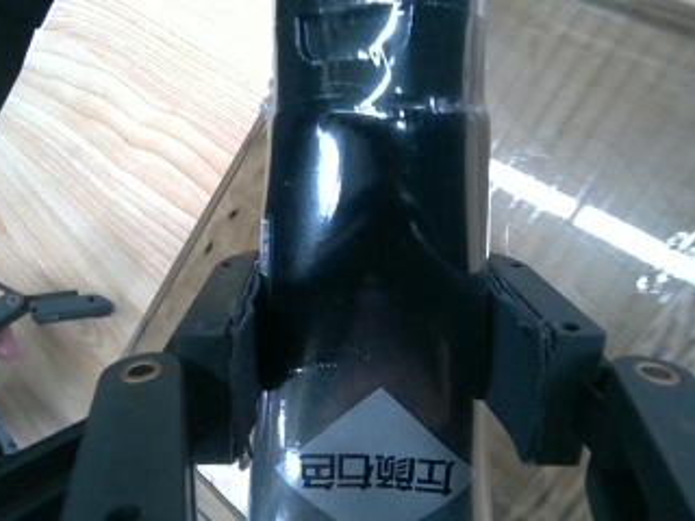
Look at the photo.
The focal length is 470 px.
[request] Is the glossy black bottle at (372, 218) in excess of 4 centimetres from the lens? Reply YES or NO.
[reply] YES
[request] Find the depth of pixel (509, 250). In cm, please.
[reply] About 21 centimetres
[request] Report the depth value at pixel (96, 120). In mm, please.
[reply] About 297 millimetres
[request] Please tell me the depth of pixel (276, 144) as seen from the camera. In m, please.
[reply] About 0.08 metres
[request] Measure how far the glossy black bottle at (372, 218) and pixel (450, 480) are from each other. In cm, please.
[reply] About 5 centimetres
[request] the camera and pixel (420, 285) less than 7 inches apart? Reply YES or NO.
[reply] YES
